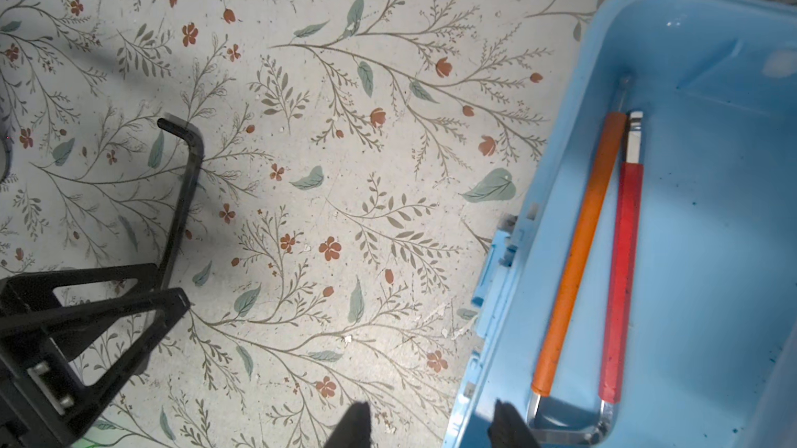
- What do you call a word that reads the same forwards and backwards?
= A palindrome
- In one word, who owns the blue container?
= Unknown
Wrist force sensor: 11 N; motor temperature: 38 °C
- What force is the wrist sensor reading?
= 11 N
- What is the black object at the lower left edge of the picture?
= A gripper jaw
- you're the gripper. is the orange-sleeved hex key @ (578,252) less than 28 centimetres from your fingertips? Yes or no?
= Yes
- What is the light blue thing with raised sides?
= A plastic box
